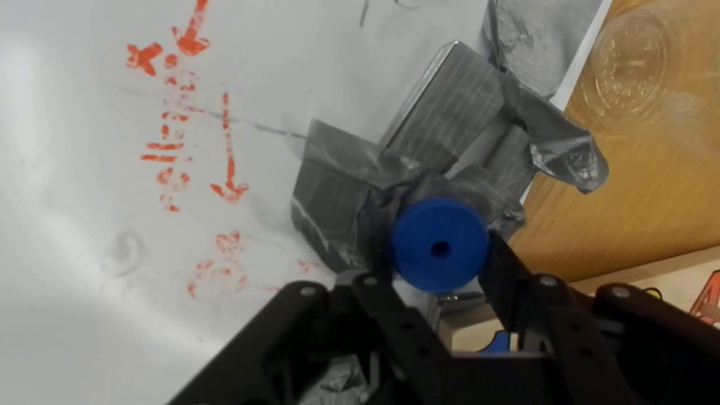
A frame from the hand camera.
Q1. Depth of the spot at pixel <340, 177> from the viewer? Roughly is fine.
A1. roughly 16 cm

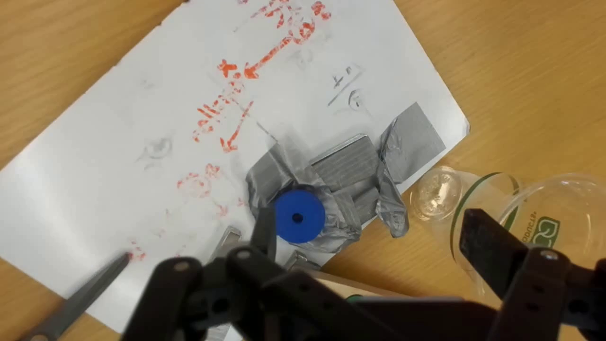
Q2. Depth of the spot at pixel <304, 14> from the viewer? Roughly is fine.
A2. roughly 23 cm

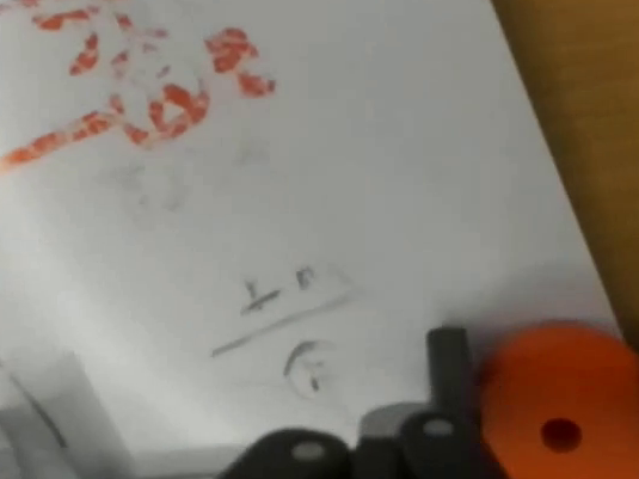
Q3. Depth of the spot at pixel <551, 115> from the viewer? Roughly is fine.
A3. roughly 16 cm

